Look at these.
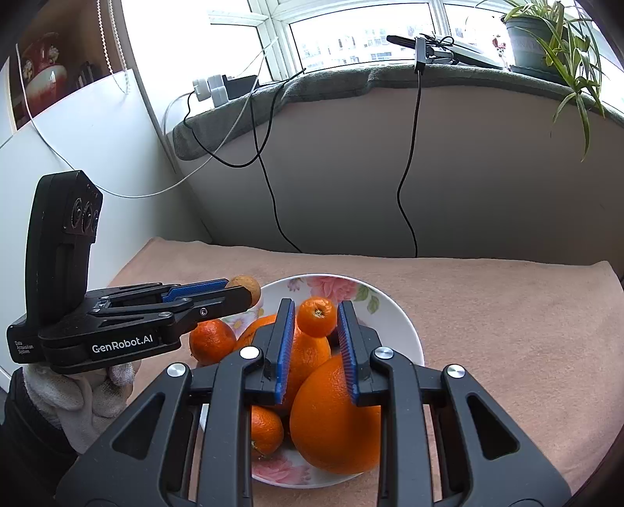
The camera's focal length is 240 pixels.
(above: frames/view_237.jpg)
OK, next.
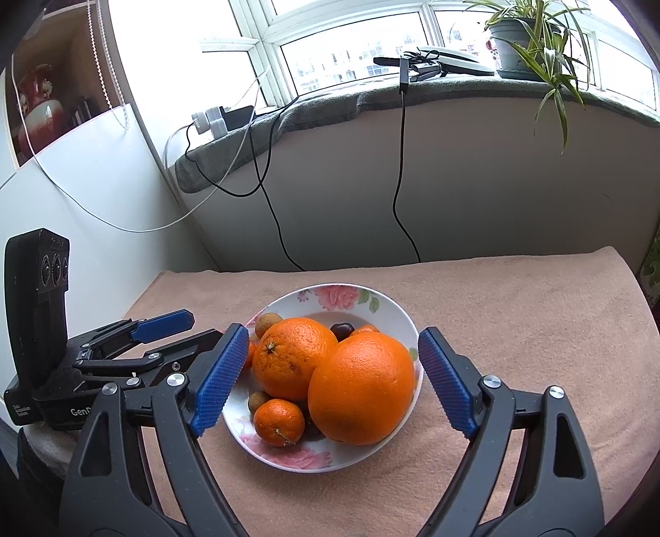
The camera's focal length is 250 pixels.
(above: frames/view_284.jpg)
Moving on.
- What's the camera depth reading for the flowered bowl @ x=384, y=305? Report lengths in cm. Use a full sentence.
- The image puts the flowered bowl @ x=384, y=305 at a depth of 22.1 cm.
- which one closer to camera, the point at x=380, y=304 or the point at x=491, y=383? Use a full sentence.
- Looking at the point at x=380, y=304 and the point at x=491, y=383, the camera sits closer to the point at x=491, y=383.
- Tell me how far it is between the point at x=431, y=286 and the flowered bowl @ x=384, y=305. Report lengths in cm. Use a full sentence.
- Measured in 3D, the distance from the point at x=431, y=286 to the flowered bowl @ x=384, y=305 is 7.0 cm.
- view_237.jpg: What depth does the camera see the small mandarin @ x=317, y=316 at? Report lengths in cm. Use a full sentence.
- The small mandarin @ x=317, y=316 appears at a camera distance of 12.8 cm.
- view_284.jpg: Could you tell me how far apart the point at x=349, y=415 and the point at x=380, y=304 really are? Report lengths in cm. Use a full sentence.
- The point at x=349, y=415 and the point at x=380, y=304 are 12.2 cm apart.
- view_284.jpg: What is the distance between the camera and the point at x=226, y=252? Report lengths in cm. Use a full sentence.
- The image puts the point at x=226, y=252 at a depth of 59.1 cm.
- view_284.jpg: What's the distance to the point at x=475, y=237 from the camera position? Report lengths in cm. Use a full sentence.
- The z-distance from the camera to the point at x=475, y=237 is 38.6 cm.
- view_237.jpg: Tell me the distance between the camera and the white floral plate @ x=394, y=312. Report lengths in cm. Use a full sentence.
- The camera is separated from the white floral plate @ x=394, y=312 by 17.2 cm.
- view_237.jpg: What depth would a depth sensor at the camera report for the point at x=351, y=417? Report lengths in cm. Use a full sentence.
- From the lens, the point at x=351, y=417 is about 8.3 cm away.
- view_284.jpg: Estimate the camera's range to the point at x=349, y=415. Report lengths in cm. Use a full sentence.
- The distance from the camera to the point at x=349, y=415 is 11.5 cm.
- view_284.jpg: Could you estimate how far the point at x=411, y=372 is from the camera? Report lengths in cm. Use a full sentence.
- Along the camera's viewing axis, the point at x=411, y=372 is 13.3 cm out.
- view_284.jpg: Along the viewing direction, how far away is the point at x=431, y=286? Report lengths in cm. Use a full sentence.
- The point at x=431, y=286 lies at roughly 25.6 cm from the camera.
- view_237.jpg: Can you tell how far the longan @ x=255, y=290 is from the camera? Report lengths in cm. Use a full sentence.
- Relative to the camera, the longan @ x=255, y=290 sits at a depth of 16.9 cm.
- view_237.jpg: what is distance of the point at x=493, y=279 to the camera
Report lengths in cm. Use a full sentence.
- The image puts the point at x=493, y=279 at a depth of 19.1 cm.
